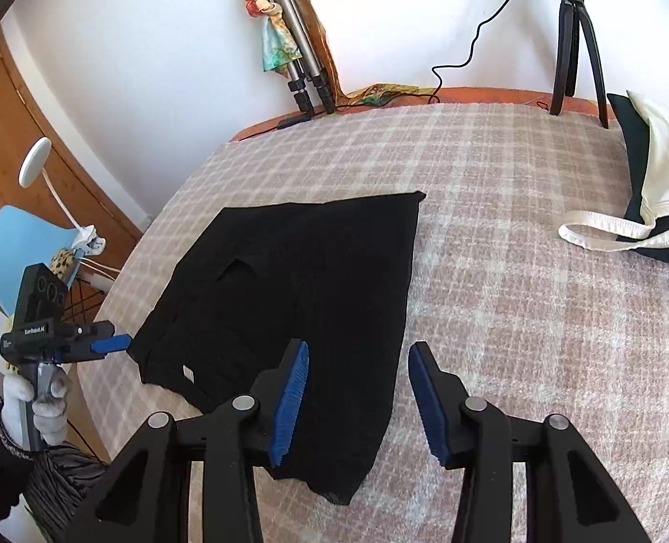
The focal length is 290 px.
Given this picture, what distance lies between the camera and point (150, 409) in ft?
0.708

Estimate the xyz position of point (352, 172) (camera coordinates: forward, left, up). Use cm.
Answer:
(29.7, -1.8, 10.4)

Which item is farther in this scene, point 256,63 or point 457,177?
point 256,63

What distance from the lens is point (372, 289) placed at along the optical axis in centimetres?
18.6

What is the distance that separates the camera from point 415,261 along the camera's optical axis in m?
0.200

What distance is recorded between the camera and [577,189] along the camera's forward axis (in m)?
0.174

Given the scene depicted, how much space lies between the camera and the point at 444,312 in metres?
0.170

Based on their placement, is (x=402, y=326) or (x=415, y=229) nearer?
(x=402, y=326)

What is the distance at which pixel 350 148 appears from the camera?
0.330 m

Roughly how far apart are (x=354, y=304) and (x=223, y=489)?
149 mm

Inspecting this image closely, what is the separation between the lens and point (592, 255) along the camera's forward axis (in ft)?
0.462

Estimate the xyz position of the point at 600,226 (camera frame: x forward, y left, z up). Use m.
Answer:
(0.123, -0.164, 0.029)

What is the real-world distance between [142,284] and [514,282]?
438 mm

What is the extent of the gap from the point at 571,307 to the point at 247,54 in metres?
0.637

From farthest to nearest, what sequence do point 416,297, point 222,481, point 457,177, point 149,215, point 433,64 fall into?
point 149,215
point 433,64
point 457,177
point 416,297
point 222,481

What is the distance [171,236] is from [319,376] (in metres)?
0.357

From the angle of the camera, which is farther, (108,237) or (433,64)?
(108,237)

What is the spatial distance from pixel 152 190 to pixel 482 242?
4.743 feet

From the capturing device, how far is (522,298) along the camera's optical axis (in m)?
0.151

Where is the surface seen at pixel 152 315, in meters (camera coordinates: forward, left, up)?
(0.283, 0.208, -0.048)

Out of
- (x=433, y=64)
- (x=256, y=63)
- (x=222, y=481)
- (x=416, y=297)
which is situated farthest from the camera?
(x=256, y=63)

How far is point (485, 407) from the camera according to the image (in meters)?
0.068

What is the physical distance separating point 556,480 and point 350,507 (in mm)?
123
